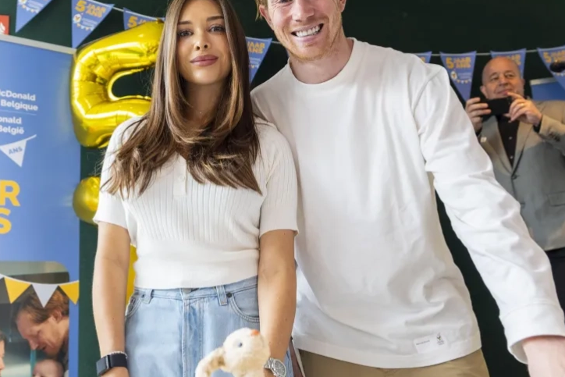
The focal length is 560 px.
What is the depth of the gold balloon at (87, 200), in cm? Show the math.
Opposite edges: (90, 176), (83, 221)
Physical span ≈ 19.6 cm
Apparent span = sqrt((90 - 83)^2 + (221 - 176)^2) = 46 px
Distance = focal length * physical span / apparent span = 560 * 19.6 / 46 = 238.6 cm
